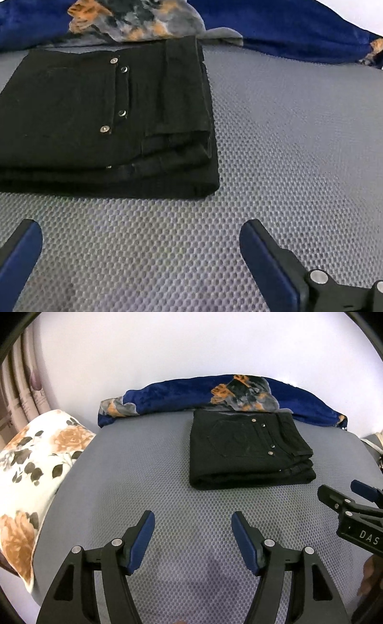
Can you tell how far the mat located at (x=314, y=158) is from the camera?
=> about 10.8 in
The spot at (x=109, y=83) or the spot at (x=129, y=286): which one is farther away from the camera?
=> the spot at (x=109, y=83)
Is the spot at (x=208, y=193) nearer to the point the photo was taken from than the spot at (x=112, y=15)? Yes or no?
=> yes
